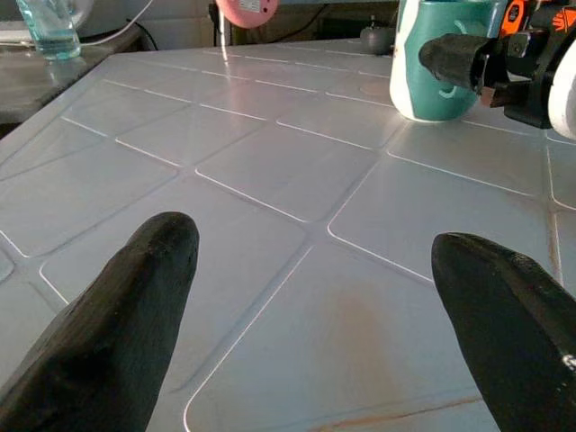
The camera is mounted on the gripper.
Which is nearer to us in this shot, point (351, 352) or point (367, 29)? It looks like point (351, 352) is nearer.
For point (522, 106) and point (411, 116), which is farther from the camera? Point (411, 116) is more distant.
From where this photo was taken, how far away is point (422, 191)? Around 22.1cm.
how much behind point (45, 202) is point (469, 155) 4.4cm behind.
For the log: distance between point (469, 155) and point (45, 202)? Roughly 28.0cm in a straight line.
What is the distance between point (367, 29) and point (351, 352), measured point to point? Around 56.3cm.
